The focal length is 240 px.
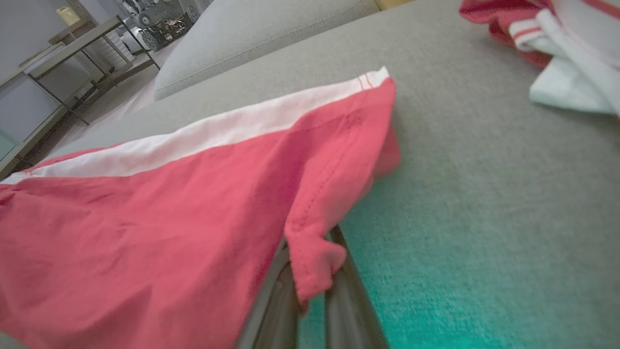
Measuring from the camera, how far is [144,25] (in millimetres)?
2537

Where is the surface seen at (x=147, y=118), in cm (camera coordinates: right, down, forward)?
(-20.7, -9.5, 29.8)

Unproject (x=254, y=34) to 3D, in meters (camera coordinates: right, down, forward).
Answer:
(-0.117, -0.330, 0.490)

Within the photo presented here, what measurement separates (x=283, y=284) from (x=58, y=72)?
9.885ft

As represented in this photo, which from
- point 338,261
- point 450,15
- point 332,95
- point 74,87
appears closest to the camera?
point 338,261

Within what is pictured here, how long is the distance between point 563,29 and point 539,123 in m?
0.050

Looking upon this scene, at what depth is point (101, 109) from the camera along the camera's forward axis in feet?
6.252

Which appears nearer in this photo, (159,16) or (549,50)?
(549,50)

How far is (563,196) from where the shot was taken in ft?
0.311

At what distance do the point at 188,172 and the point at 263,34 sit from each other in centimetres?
44.6

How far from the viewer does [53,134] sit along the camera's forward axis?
6.532ft

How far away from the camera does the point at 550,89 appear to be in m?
0.114

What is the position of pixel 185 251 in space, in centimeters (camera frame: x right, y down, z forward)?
(-6.2, 2.8, 11.7)

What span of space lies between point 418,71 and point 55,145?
2.628 meters

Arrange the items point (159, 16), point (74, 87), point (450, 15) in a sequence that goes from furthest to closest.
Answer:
point (159, 16)
point (74, 87)
point (450, 15)

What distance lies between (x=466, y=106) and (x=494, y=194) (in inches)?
2.34

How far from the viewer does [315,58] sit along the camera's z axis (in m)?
0.237

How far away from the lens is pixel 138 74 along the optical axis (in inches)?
86.24

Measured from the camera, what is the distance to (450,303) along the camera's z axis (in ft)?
0.294

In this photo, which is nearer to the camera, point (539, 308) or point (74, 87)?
point (539, 308)

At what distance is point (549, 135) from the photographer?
0.110 meters

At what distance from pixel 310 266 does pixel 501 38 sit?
0.651 feet
